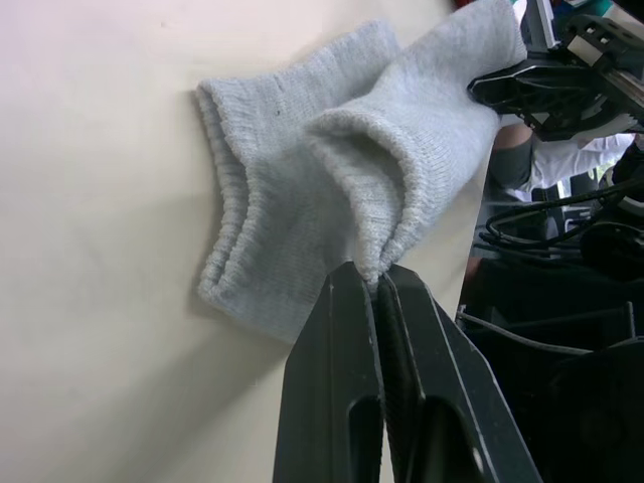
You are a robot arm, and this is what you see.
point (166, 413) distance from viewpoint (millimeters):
97
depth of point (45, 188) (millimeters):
86
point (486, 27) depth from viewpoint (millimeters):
184
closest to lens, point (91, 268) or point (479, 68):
point (91, 268)
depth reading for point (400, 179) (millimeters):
89
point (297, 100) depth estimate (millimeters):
142
